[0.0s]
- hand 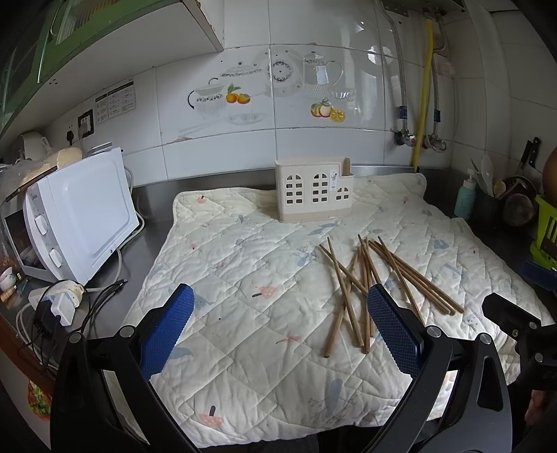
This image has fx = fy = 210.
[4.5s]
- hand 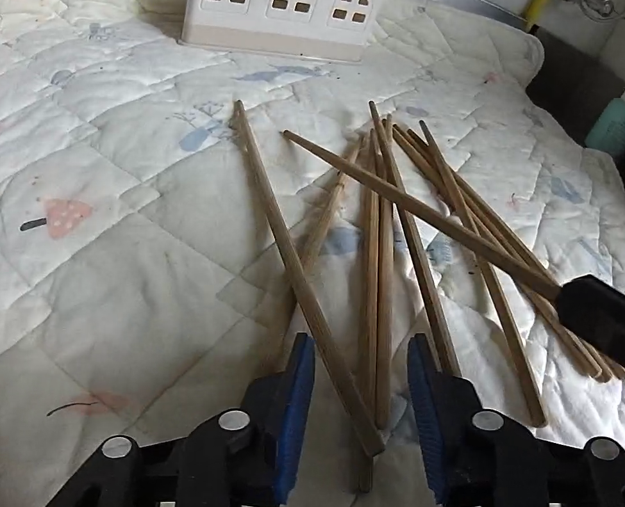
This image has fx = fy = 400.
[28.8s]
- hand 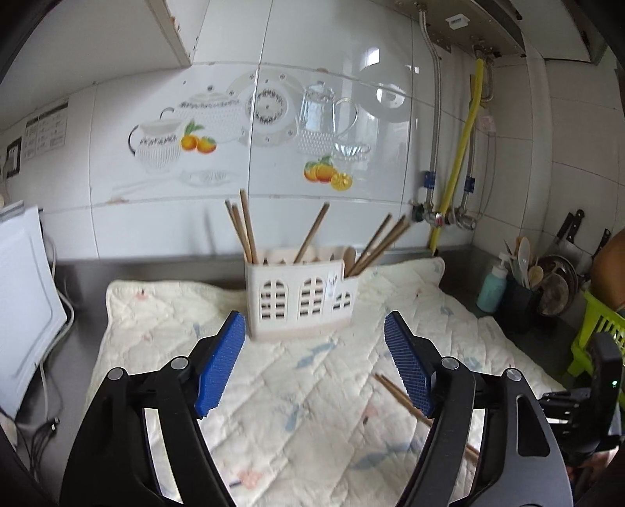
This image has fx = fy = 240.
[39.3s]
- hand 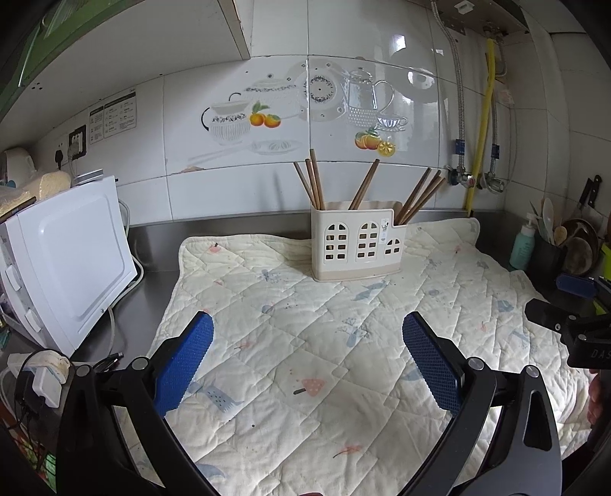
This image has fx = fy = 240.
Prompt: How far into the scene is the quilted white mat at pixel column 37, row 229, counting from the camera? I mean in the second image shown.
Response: 154 mm.

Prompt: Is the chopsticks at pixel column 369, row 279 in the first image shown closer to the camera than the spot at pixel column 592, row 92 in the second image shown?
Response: Yep.

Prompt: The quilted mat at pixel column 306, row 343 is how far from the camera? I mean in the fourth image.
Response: 306 mm.

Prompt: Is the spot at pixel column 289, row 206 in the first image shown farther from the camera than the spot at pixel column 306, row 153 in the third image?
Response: Yep.

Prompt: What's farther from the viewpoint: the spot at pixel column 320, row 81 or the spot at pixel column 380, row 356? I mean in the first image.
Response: The spot at pixel column 320, row 81.

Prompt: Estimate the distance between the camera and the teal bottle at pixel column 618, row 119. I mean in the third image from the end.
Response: 419 mm.

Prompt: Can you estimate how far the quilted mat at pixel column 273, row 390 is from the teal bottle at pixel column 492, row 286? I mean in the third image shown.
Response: 559 mm.

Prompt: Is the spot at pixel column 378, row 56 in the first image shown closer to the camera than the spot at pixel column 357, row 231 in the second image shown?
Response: Nope.

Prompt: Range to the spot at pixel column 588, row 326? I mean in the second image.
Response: 107 mm.

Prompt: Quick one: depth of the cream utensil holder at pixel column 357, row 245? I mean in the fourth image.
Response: 435 mm.

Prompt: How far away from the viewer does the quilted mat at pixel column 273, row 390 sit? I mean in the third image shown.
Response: 286 mm.

